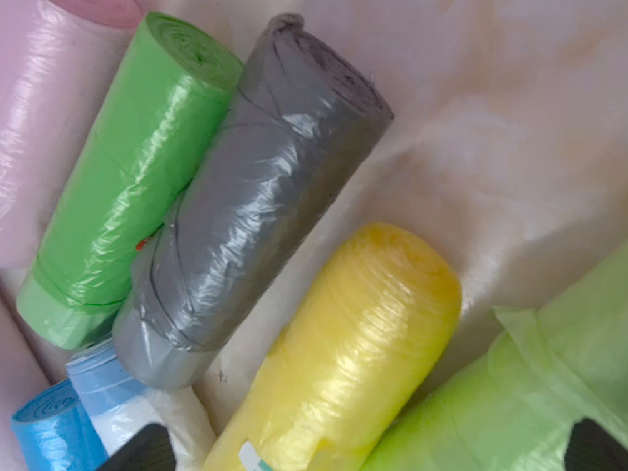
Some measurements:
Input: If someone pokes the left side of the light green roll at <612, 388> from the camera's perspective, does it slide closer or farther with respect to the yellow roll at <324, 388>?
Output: Farther.
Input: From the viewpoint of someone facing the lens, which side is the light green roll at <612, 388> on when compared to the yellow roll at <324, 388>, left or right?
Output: Left.
